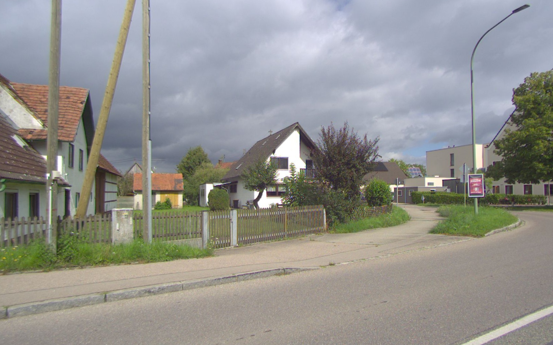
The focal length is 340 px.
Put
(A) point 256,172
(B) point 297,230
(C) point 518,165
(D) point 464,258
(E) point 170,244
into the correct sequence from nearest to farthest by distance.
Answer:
(D) point 464,258
(E) point 170,244
(B) point 297,230
(A) point 256,172
(C) point 518,165

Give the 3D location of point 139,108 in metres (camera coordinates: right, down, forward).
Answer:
(-3.66, -1.65, 8.86)

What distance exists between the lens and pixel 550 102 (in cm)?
3051

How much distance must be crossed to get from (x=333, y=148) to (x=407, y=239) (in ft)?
23.5

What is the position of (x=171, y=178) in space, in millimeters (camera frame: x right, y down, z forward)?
(-14104, 821, 44321)

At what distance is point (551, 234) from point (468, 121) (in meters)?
10.4

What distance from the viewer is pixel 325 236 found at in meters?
12.1

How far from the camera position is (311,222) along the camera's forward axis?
48.4 ft

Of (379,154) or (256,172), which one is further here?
(256,172)

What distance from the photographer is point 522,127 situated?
94.4ft

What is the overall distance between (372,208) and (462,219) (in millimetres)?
6346

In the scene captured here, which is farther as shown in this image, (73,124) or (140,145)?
(73,124)

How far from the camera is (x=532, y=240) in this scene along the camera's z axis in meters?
9.89

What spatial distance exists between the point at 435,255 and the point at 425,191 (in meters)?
47.5

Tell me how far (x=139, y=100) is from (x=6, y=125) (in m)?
10.1

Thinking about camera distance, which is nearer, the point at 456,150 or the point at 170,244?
the point at 170,244

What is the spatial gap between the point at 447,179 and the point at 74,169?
58.3 metres

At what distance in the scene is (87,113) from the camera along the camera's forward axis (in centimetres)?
2045

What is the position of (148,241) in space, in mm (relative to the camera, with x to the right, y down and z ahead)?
(-3187, 1668, 8191)

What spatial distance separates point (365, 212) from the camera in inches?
718

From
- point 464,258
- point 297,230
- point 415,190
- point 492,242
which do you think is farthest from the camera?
point 415,190

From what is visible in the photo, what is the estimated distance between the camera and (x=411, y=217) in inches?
830

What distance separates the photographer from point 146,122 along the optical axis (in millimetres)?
9035
